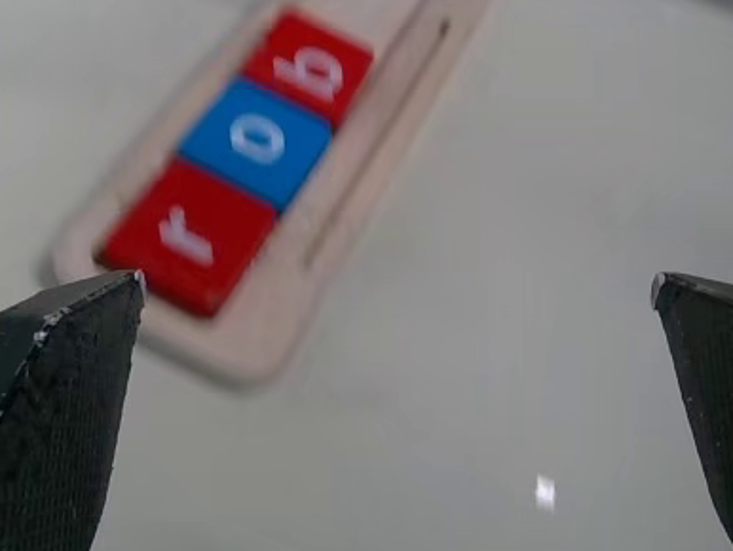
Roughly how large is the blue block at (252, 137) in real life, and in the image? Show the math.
Physical span ≈ 3.1 cm
Endpoints: (208, 112), (310, 171)
Apparent span = √((310 − 208)² + (171 − 112)²) = 118 px
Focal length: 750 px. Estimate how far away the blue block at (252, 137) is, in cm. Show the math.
Depth = focal length × physical span / apparent span = 750 × 3.1 / 118 = 19.7 cm
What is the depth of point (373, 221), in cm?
19.9
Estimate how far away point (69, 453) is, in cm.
7.6
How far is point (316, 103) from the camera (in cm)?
20.8
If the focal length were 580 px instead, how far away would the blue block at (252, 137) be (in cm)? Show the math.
Depth = focal length × physical span / apparent span = 580 × 3.1 / 118 = 15.2 cm
